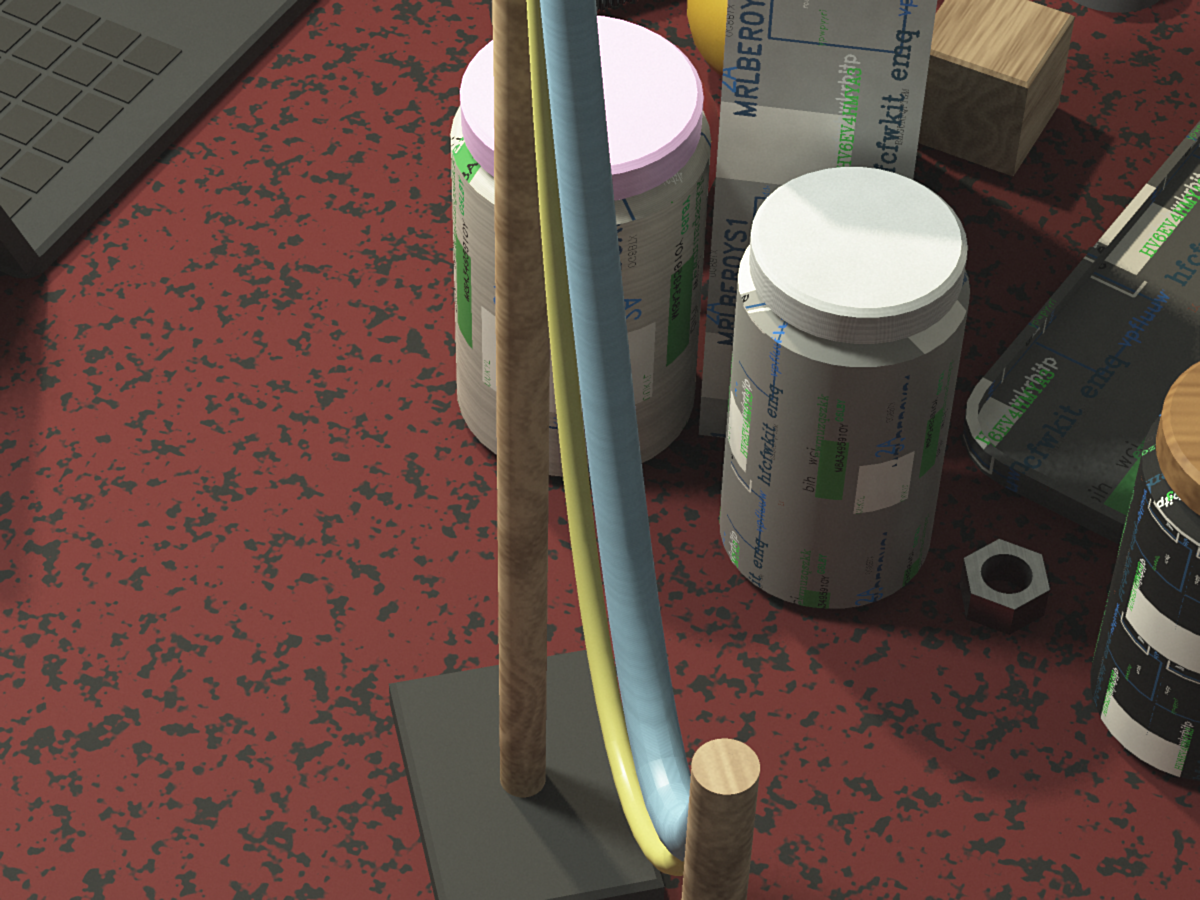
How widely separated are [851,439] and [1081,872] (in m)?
0.15

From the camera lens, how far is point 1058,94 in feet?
3.64

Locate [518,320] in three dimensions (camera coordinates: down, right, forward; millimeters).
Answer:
(-32, -20, 728)

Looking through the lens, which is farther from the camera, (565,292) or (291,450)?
(291,450)

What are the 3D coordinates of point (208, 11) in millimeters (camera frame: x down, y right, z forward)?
(-170, -152, 1128)

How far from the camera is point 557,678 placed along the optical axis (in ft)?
2.99

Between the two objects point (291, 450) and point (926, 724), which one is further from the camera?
point (291, 450)

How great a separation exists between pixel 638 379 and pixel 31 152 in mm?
267

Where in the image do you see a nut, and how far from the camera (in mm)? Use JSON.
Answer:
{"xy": [1011, 570], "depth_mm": 956}

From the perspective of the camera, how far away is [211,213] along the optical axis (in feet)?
3.51

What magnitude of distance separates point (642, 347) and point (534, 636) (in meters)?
0.15

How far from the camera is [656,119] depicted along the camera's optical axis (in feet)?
2.94

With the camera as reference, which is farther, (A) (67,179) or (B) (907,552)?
(A) (67,179)

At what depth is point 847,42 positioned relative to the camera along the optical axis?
2.834 ft

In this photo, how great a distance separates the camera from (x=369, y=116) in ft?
3.63

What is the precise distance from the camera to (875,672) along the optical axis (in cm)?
93.4

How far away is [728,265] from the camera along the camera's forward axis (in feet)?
3.08

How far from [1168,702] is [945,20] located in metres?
0.31
